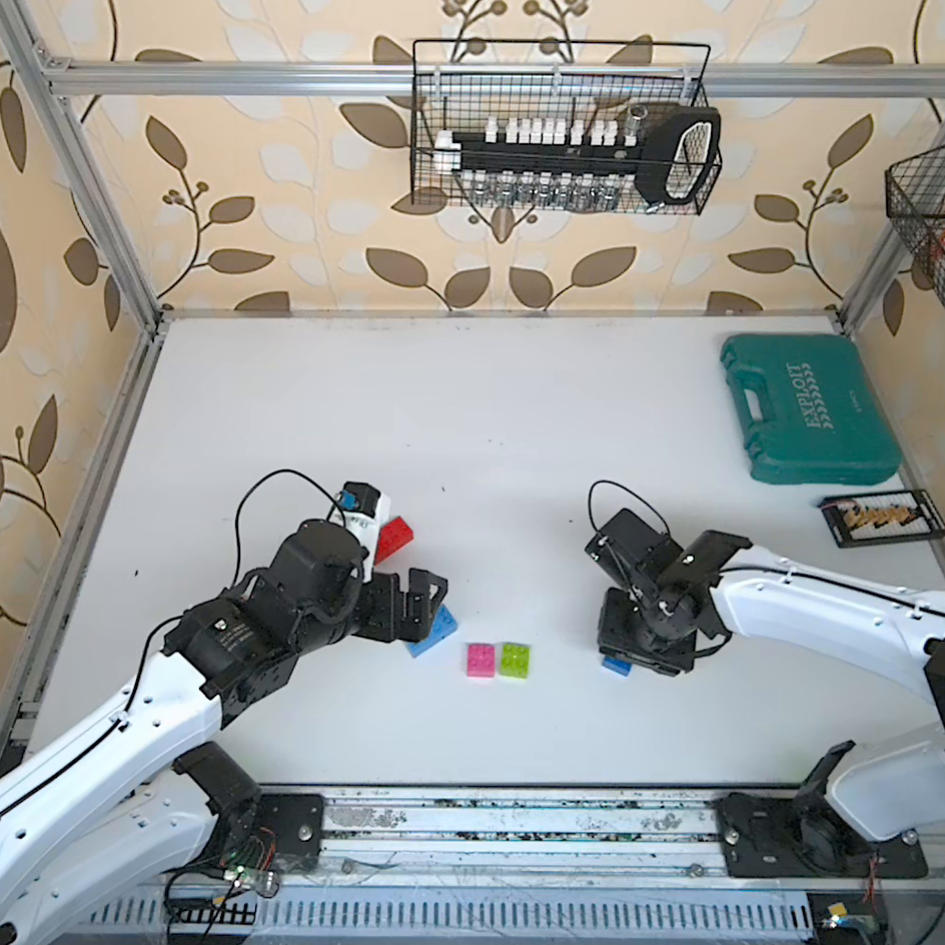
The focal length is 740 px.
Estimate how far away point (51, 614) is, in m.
0.954
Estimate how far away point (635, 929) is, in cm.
71.1
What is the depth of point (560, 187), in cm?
88.8
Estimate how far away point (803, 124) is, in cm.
98.2
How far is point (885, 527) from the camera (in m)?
0.959
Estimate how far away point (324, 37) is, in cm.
90.9
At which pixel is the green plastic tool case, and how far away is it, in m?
(809, 405), 1.044 m
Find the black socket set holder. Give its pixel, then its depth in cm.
(664, 154), 84.8 cm
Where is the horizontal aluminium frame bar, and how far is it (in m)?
(46, 81), 0.934 m
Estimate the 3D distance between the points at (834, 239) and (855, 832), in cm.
82.9
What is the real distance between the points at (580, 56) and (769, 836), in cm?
90.1
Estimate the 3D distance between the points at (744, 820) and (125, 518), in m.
0.838
